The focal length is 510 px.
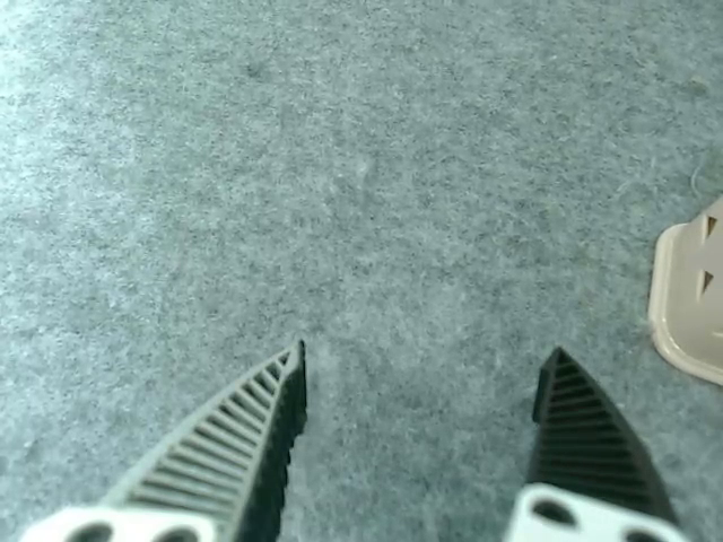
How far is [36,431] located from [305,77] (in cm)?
16.2

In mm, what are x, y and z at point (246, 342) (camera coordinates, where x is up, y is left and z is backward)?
(-26, 35, -170)

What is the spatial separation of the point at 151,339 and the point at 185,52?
4.89 inches

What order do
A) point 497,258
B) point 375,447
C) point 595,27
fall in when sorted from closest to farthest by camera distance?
point 375,447 → point 497,258 → point 595,27

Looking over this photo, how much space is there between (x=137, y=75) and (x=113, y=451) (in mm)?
145

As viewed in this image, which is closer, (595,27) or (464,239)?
(464,239)

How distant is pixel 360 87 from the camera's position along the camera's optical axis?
21.8 centimetres

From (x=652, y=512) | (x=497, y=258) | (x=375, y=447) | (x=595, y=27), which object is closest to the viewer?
(x=652, y=512)

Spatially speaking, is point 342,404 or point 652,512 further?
point 342,404

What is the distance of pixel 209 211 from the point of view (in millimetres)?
188

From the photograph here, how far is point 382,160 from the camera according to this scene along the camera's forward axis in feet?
0.672

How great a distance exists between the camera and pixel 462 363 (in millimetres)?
175

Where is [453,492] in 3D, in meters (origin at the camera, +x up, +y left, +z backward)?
(-0.070, -0.032, -0.159)

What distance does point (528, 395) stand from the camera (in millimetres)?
172

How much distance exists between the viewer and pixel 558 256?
0.640 ft

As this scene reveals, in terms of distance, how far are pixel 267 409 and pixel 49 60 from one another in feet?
0.610

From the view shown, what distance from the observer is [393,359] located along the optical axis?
0.173m

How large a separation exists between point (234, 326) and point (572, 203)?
13.9 cm

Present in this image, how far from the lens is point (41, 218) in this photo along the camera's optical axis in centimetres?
18.1

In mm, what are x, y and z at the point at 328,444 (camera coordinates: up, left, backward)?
(-56, 7, -161)

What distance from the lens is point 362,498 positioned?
15.6 centimetres

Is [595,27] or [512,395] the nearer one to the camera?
[512,395]

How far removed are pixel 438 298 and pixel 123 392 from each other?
4.26 inches
